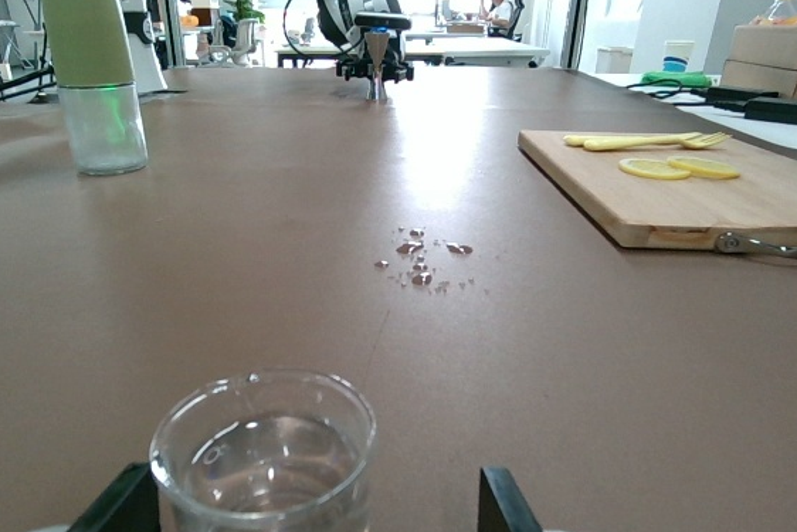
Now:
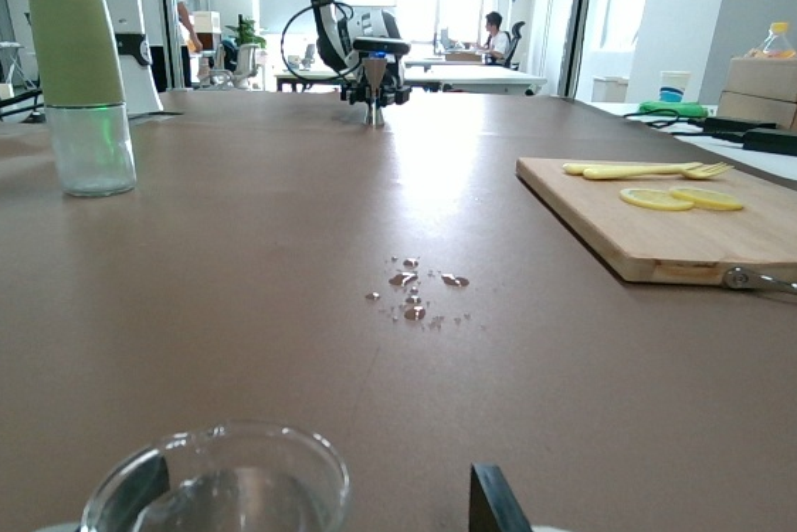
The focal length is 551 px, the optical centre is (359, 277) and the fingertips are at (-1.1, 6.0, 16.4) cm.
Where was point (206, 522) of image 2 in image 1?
[249, 457]
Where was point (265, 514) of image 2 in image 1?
[302, 450]
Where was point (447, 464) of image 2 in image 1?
[454, 410]
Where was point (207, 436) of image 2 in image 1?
[245, 382]
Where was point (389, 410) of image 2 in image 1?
[400, 365]
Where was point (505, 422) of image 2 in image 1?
[507, 373]
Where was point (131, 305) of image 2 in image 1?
[152, 277]
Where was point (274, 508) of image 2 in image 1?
[309, 445]
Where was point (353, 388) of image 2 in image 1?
[366, 346]
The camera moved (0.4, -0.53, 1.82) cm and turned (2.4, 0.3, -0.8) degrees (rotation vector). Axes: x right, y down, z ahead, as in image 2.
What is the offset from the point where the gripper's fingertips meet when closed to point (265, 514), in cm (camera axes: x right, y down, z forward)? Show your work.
In image 1: (302, 450)
Lens distortion: small
Corrected for the turn = (302, 450) rotated by (-2.4, -0.3, 0.8) degrees = (296, 475)
Shift in y = 475 − 514 = -39 px
Pixels from centre = 475 − 277 = 198 px
Depth = (focal length × move down − pixels from centre × move ahead) ÷ shift = (551 × (-0.53) − 198 × 1.82) ÷ (-39) = (-292.03 − 360.36) ÷ (-39) = -652.39 ÷ (-39) = 16.7 cm
Right of the camera = (x − centre x) × depth ÷ focal length = (265 − 359) × 16.7 ÷ 551 = -2.8 cm
Down from the camera = (y − centre y) × depth ÷ focal length = (514 − 277) × 16.7 ÷ 551 = 7.2 cm
From the fingertips = (right, down, depth) − fingertips = (-2.8, 7.2, 16.7) − (-1.1, 6.0, 16.4) = (-1.7, 1.2, 0.3) cm
Is that point where the fingertips would close? maybe
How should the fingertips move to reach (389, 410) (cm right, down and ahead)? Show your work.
In image 1: (400, 365)
Lens distortion: small
Corrected for the turn = (400, 365) rotated by (-2.4, -0.3, 0.8) degrees = (396, 389)
Shift in y = 389 − 410 = -21 px
Pixels from centre = 389 − 277 = 112 px
Depth = (focal length × move down − pixels from centre × move ahead) ÷ shift = (551 × (-0.53) − 112 × 1.82) ÷ (-21) = (-292.03 − 203.84) ÷ (-21) = -495.87 ÷ (-21) = 23.6 cm
Right of the camera = (x − centre x) × depth ÷ focal length = (389 − 359) × 23.6 ÷ 551 = 1.3 cm
Down from the camera = (y − centre y) × depth ÷ focal length = (410 − 277) × 23.6 ÷ 551 = 5.7 cm
From the fingertips = (right, down, depth) − fingertips = (1.3, 5.7, 23.6) − (-1.1, 6.0, 16.4) = (2.4, -0.3, 7.2) cm
Is that point where the fingertips would close? no
